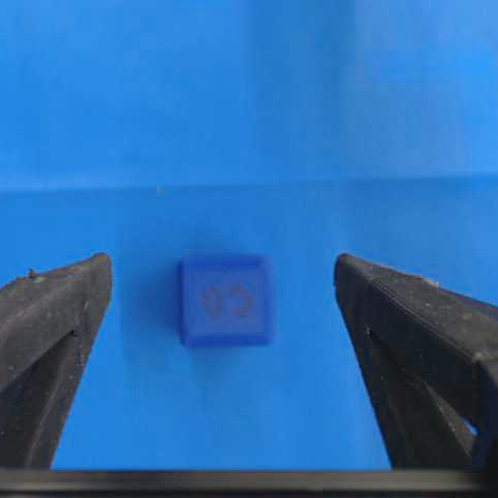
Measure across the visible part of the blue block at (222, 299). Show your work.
Actual span ~ 3.9 cm
Endpoints: (181, 300), (272, 299)
Span in the image = sqrt((272 - 181)**2 + (300 - 299)**2) = 91 px
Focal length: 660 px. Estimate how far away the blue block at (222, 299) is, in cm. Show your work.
Distance = focal length * actual span / span in the image = 660 * 3.9 / 91 = 28.3 cm
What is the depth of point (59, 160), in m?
0.323
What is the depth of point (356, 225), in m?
0.329
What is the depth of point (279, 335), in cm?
32.5
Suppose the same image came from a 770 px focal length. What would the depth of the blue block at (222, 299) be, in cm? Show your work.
Distance = focal length * actual span / span in the image = 770 * 3.9 / 91 = 33.0 cm
